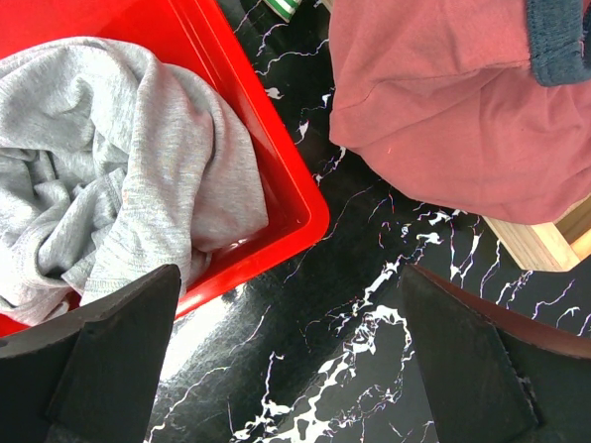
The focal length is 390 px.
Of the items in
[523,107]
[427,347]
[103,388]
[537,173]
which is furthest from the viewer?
[537,173]

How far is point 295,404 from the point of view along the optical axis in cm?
32.4

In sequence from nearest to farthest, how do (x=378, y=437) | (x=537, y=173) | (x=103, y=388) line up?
(x=103, y=388) → (x=537, y=173) → (x=378, y=437)

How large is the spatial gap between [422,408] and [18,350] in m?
0.338

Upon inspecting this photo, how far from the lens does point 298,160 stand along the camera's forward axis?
0.258m

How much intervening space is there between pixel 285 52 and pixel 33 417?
336 mm

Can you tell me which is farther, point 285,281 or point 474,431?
point 285,281

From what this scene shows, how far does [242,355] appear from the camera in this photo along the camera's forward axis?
1.063ft

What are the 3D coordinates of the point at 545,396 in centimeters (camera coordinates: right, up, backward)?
(4.2, -2.9, -6.4)

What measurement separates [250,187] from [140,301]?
0.190 meters

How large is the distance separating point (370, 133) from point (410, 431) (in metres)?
0.258

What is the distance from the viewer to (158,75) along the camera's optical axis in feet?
0.856

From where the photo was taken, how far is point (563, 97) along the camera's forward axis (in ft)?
0.701

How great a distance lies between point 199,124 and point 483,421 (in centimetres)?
23.7

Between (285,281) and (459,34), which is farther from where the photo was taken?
(285,281)

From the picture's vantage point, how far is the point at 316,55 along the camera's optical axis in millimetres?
346

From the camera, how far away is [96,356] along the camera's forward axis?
8.6 centimetres

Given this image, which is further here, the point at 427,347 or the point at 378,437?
the point at 378,437

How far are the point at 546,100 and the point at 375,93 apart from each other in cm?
9.6

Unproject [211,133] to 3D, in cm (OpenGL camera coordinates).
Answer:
(-6.0, 6.3, -27.6)

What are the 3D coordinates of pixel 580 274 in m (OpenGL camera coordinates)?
(0.260, -0.048, -0.352)

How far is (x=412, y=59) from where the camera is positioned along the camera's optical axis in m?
0.174

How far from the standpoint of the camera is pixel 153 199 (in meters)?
0.219
